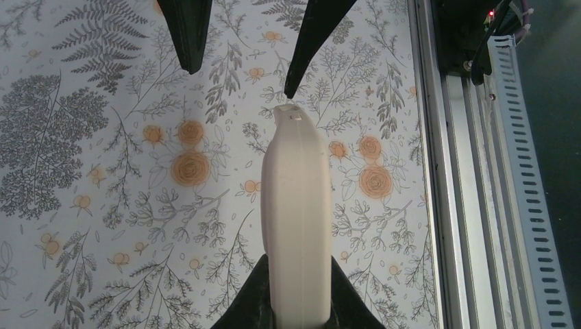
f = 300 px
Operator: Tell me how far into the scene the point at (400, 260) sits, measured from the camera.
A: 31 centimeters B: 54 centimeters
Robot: A
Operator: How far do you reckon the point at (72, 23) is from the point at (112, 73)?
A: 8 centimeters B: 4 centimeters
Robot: A
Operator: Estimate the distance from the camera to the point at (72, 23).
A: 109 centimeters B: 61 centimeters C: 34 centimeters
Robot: C
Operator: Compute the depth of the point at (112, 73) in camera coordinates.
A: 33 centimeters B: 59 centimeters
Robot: A
